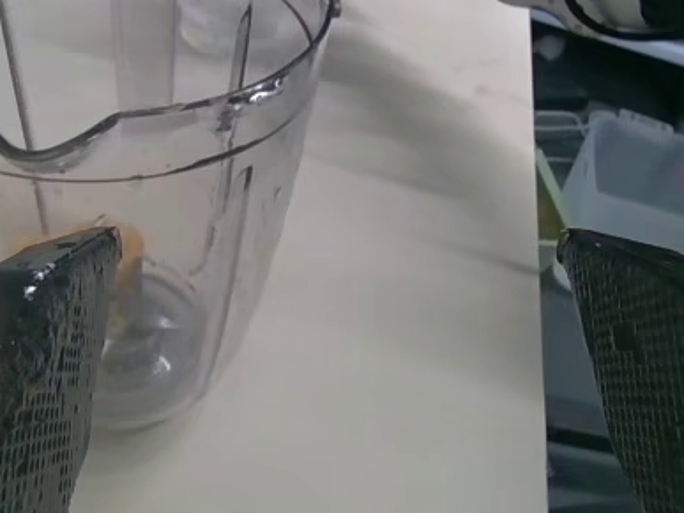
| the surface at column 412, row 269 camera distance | 367 mm. |
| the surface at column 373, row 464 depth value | 291 mm. |
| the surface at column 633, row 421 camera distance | 85 mm. |
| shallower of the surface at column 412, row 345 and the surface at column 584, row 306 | The surface at column 584, row 306. |
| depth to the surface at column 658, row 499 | 81 mm. |
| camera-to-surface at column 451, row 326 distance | 347 mm. |
